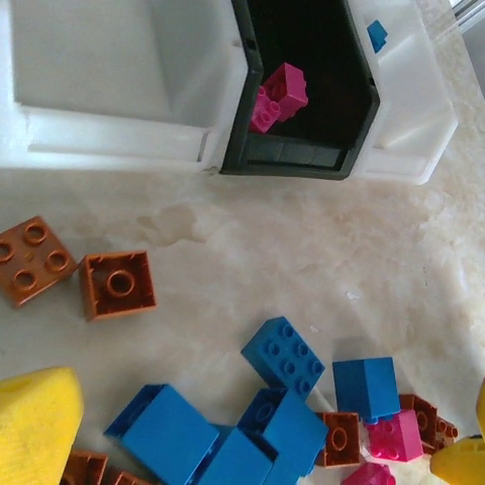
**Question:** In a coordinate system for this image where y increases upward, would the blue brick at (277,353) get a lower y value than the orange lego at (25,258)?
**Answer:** Yes

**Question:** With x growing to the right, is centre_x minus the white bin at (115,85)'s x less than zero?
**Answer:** No

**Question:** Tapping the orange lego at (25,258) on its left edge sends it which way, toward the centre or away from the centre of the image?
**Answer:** Toward the centre

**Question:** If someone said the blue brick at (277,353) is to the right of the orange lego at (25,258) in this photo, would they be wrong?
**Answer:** No

